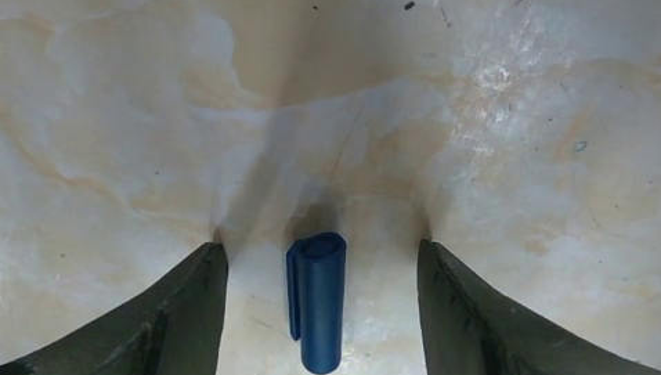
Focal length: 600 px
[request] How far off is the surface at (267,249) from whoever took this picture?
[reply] about 15.2 centimeters
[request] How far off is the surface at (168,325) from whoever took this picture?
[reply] about 9.2 centimeters
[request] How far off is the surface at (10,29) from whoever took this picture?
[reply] about 12.2 centimeters
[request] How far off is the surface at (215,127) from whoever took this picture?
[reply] about 13.4 centimeters
